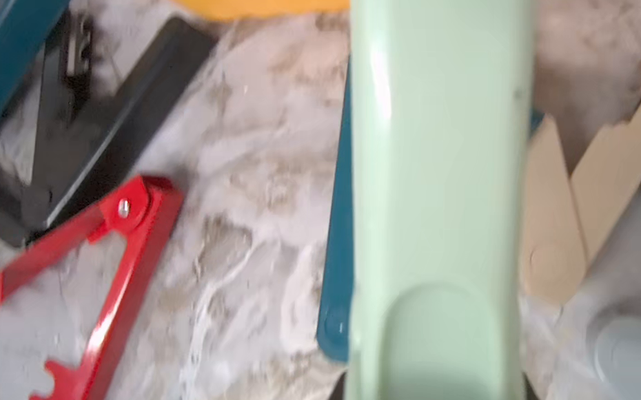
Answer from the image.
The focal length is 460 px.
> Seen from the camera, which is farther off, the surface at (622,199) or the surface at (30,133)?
surface at (30,133)
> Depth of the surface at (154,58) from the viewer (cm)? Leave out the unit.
29.4
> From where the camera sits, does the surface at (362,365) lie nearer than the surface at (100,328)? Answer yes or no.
Yes
